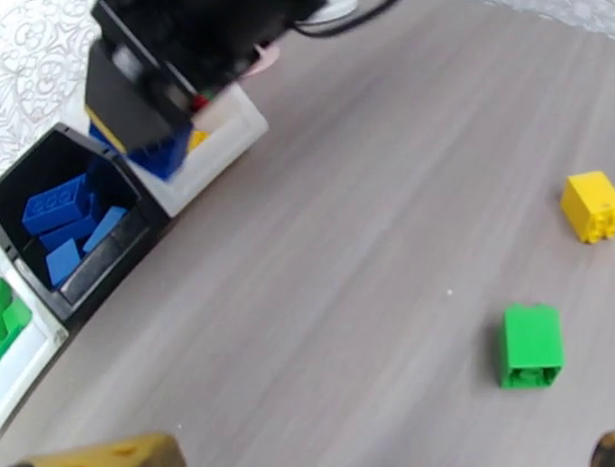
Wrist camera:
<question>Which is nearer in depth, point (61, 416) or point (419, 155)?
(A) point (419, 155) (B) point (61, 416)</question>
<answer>B</answer>
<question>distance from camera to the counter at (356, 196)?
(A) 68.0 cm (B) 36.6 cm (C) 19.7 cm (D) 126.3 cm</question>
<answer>B</answer>
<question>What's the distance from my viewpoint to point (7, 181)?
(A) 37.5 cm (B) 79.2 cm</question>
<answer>A</answer>
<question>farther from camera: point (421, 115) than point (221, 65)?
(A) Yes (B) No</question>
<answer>A</answer>
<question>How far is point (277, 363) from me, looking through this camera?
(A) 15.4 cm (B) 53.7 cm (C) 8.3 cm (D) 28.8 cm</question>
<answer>D</answer>
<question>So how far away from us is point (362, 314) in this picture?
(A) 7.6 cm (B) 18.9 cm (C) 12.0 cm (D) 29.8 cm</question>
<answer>D</answer>
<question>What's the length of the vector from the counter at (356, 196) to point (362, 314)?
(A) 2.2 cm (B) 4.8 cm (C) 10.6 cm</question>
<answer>C</answer>
